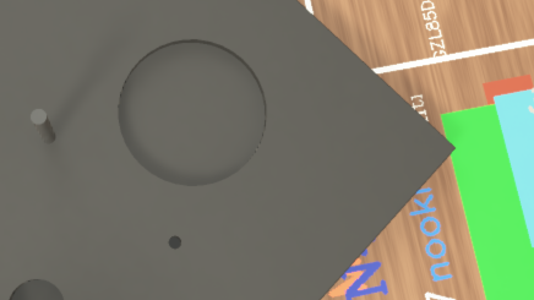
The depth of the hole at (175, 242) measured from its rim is 0.3 in.
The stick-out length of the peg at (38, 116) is 1.7 in.
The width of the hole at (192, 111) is 2.1 in.
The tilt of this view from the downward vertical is 11°.
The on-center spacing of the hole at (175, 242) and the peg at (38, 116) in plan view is 2.2 in.
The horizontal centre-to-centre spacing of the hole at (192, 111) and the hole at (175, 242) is 1.8 in.
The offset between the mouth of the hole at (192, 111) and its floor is 0.2 in.
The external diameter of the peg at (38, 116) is 0.2 in.
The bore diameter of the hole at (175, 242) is 0.2 in.
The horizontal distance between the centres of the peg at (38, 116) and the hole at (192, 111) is 2.0 in.
